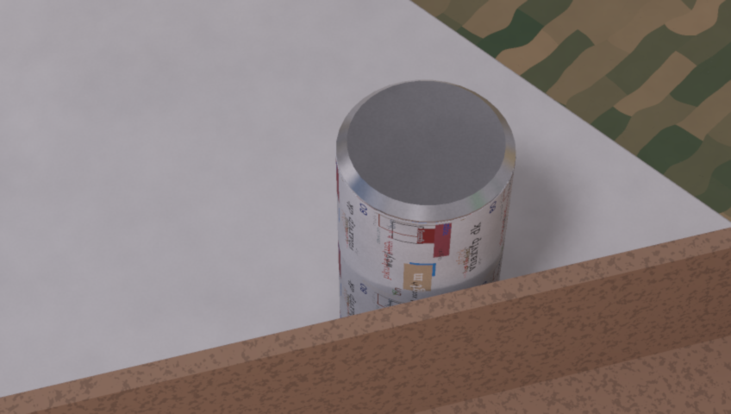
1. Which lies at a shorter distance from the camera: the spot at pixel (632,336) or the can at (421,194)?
can at (421,194)
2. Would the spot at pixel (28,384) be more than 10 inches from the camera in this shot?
Yes
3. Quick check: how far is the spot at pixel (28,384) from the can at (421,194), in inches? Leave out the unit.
8.0
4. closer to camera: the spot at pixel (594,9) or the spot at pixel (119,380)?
spot at pixel (119,380)
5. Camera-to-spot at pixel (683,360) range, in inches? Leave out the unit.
24.4
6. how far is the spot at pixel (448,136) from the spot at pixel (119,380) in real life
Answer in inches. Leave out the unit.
5.8
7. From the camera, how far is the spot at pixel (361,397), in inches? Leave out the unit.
22.9
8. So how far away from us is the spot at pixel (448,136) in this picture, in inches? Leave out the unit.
21.2
